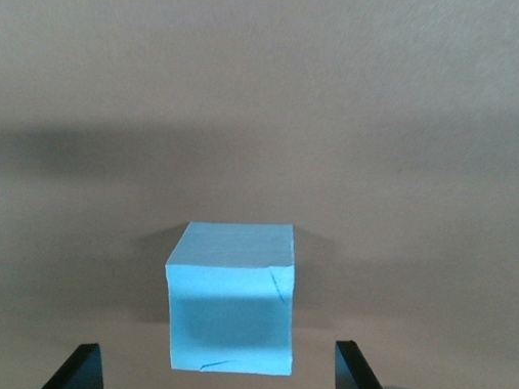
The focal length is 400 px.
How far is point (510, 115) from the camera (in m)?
0.204
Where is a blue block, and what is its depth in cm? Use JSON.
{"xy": [229, 272], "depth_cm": 17.9}
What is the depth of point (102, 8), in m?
0.205
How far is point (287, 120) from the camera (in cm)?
21.5
